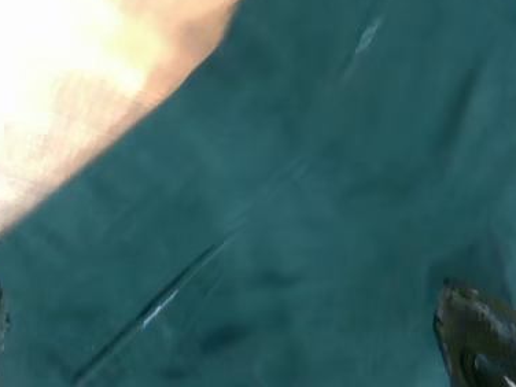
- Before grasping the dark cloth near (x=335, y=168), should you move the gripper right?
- yes
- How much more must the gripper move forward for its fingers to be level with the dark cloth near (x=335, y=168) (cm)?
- The dark cloth near (x=335, y=168): 22.1 centimeters.
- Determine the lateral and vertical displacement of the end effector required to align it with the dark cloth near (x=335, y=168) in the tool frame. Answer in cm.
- Move 8.4 centimeters right and 9.3 centimeters down.
